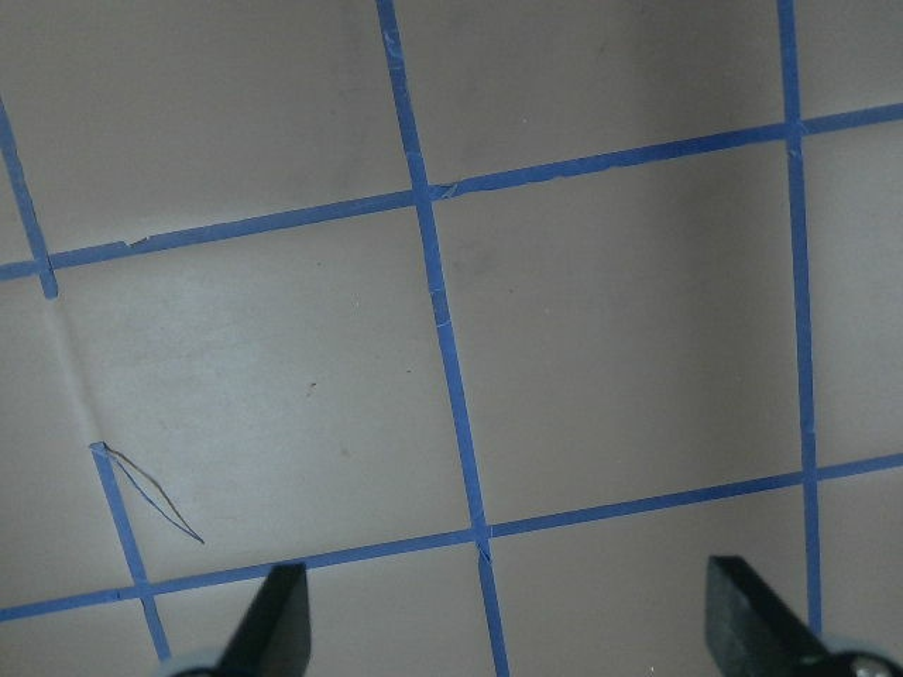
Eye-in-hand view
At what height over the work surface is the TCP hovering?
Roughly 0.28 metres
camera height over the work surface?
Roughly 0.43 metres
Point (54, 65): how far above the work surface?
Roughly 0.00 metres
